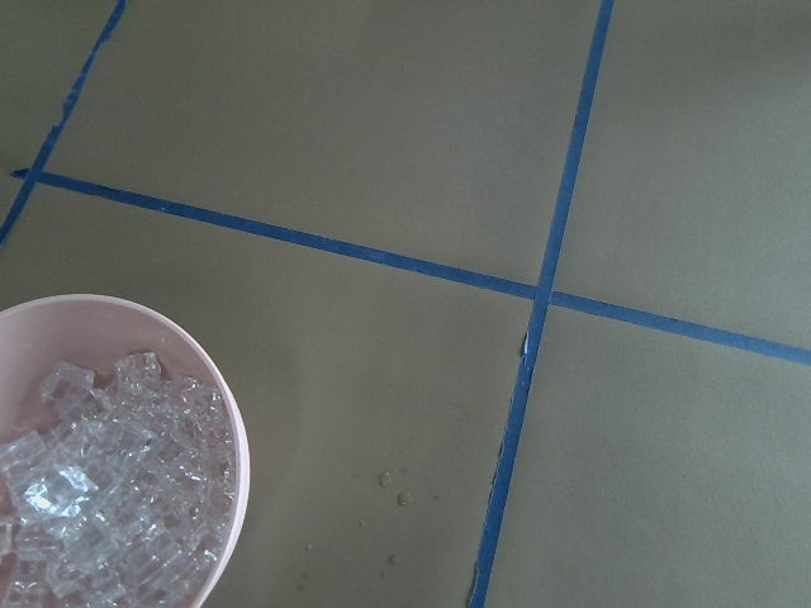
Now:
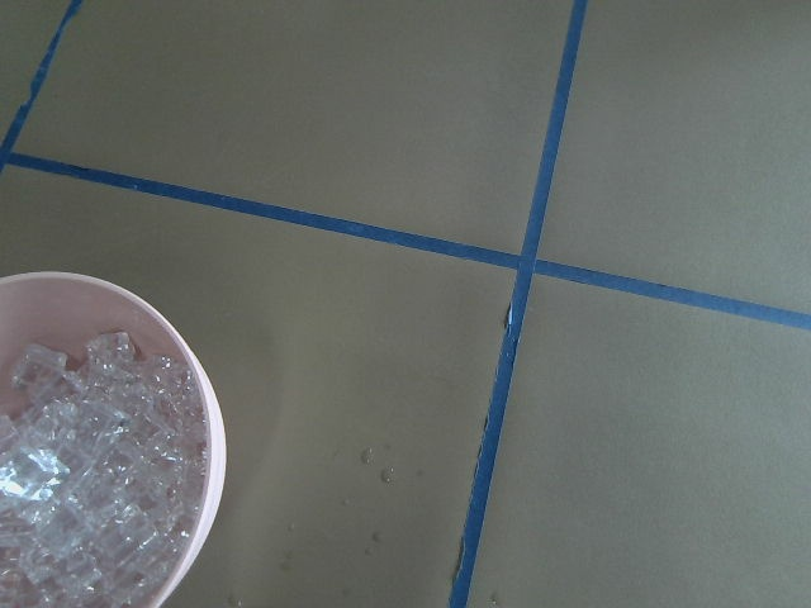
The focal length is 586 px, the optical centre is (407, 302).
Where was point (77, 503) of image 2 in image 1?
[104, 520]
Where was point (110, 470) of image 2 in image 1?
[137, 488]
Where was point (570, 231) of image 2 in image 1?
[586, 264]
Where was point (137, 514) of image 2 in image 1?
[162, 533]
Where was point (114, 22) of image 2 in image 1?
[146, 47]
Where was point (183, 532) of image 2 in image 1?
[206, 551]
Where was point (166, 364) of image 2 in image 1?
[192, 384]
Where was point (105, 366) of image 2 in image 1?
[133, 385]
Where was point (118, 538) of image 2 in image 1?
[144, 556]
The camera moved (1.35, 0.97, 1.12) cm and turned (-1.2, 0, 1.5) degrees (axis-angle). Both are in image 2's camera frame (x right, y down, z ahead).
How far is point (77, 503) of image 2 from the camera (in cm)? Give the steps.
In image 1: (104, 520)
Lens distortion: small
With the camera's turn undone = (104, 520) rotated by (1.2, 0, -1.5) degrees = (112, 514)
Parallax in x = 112 − 77 = 35 px
Pixels from centre = 112 − 407 = -295 px
Depth = (focal length × move right − pixels from centre × move ahead) / parallax = (586 × 1.35 − (-295) × 1.12) / 35 = (791.1 − (-330.4)) / 35 = 1121.5 / 35 = 32.0 cm
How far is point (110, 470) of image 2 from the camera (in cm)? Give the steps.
In image 1: (137, 488)
Lens distortion: small
With the camera's turn undone = (137, 488) rotated by (1.2, 0, -1.5) degrees = (144, 482)
Parallax in x = 144 − 110 = 34 px
Pixels from centre = 144 − 407 = -263 px
Depth = (focal length × move right − pixels from centre × move ahead) / parallax = (586 × 1.35 − (-263) × 1.12) / 34 = (791.1 − (-294.56)) / 34 = 1085.66 / 34 = 31.9 cm
